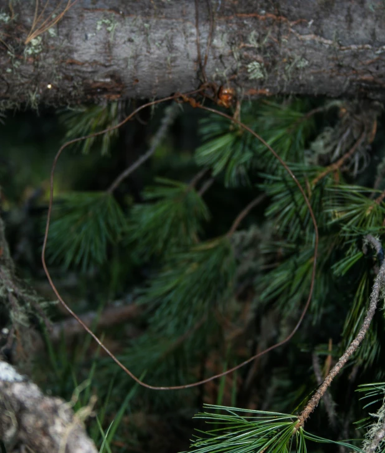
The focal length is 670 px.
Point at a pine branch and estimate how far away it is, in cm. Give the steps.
Position in the image: (153, 147)
Edges: (111, 192), (179, 106)
Span in the image = √((179 − 111)² + (192 − 106)²) = 110 px
True span ≈ 12.1 cm
Depth = focal length × true span ÷ span in the image = 670 × 12.1 ÷ 110 = 73.7 cm
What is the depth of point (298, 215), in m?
0.633
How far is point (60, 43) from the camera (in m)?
0.557
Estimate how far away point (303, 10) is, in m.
0.591
